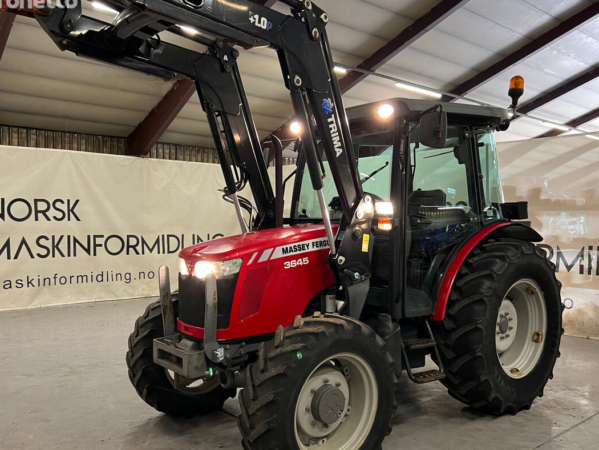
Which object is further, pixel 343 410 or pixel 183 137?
pixel 183 137

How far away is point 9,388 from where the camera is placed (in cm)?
397

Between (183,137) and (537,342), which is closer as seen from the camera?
(537,342)

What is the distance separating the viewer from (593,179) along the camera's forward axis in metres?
5.89

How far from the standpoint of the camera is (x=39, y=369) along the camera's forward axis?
4.48m

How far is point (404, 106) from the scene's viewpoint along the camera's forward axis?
3.19 meters

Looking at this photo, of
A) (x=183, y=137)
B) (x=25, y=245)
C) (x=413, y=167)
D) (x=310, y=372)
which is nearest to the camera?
(x=310, y=372)

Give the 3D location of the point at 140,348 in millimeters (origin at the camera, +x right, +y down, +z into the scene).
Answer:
(-999, 774, 3176)

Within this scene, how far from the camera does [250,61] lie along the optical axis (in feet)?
31.1

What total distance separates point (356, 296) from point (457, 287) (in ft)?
2.64

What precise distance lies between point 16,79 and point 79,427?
7.60 meters

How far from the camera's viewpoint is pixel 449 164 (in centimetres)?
365

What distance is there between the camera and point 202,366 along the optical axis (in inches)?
104

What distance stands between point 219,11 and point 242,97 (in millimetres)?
997

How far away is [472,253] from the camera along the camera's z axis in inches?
140

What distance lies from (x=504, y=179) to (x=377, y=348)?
15.8 feet

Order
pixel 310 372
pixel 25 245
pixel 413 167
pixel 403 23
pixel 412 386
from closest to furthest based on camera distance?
pixel 310 372
pixel 413 167
pixel 412 386
pixel 25 245
pixel 403 23

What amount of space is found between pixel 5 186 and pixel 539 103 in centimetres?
1251

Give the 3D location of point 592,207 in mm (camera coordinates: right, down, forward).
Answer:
(3360, -203, 5900)

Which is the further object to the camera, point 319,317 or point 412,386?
point 412,386

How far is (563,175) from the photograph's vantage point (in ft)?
20.1

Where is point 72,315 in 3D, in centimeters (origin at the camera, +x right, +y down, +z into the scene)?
(-310, 124, 692)

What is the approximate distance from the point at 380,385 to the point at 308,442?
1.53 ft
